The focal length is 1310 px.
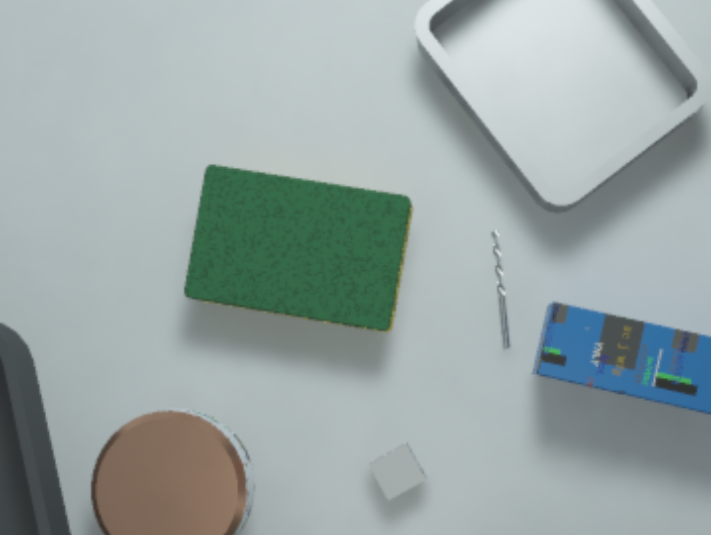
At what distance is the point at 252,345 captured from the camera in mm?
726

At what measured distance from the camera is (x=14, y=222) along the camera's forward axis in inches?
29.25

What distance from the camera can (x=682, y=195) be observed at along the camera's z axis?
28.04 inches

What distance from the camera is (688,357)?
0.660 m

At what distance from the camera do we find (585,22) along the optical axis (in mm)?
721

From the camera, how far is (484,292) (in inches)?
28.24

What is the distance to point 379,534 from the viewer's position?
0.712m

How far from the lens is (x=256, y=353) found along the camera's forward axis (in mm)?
725
